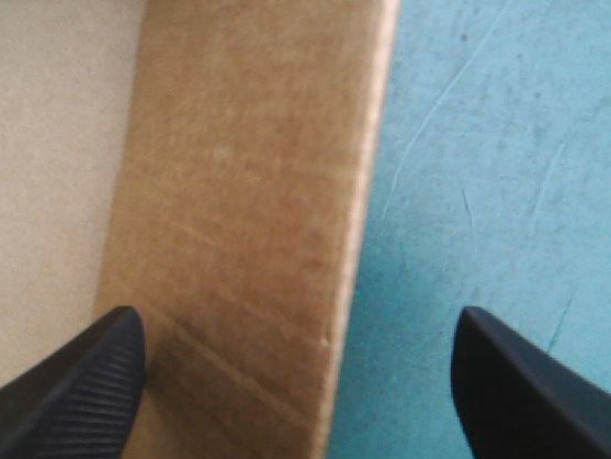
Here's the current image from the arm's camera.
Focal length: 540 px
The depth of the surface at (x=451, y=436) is 19cm.
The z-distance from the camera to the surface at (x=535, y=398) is 9cm.
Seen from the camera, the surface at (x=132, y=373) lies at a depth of 11cm.
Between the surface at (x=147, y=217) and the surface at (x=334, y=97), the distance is 8cm.
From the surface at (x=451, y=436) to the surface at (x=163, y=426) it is 11cm.
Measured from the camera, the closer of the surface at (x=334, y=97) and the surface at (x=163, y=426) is the surface at (x=334, y=97).
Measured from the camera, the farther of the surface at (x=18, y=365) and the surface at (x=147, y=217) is the surface at (x=18, y=365).
